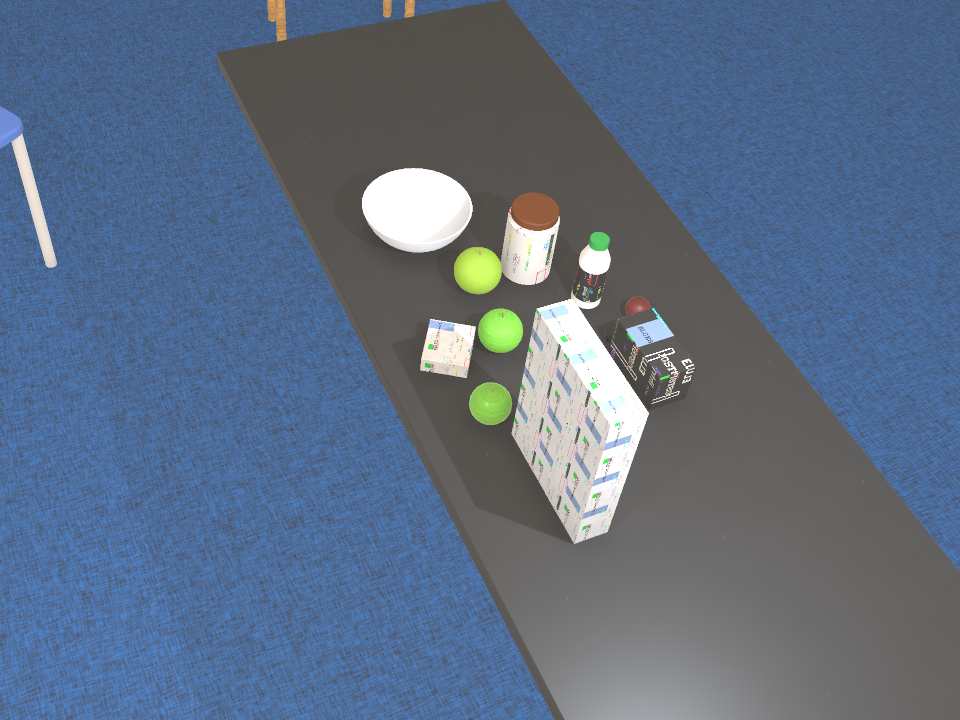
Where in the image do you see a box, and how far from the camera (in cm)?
(652, 358), 166.4 cm

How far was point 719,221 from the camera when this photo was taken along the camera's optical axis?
10.904 ft

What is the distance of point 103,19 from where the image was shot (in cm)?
365.9

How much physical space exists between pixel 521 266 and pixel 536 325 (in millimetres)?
364

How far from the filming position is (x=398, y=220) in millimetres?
1904

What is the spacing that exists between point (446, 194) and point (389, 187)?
0.096 metres

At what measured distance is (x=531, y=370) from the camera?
151.1 cm

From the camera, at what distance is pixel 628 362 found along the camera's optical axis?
171.6cm

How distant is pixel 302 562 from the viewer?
2483 mm

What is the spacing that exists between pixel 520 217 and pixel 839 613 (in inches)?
28.77

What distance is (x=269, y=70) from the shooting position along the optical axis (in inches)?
84.02

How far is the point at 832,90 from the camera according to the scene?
3.794m

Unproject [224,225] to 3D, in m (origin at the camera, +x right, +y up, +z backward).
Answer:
(-0.700, 0.368, -3.118)

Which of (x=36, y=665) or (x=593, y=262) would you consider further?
(x=36, y=665)

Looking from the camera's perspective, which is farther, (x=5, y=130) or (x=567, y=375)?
(x=5, y=130)

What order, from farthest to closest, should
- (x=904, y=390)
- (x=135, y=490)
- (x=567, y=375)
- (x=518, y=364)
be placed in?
1. (x=904, y=390)
2. (x=135, y=490)
3. (x=518, y=364)
4. (x=567, y=375)

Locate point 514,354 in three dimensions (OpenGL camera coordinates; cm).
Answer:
(5.3, 0.8, -174.5)

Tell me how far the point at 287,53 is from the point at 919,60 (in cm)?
264.3
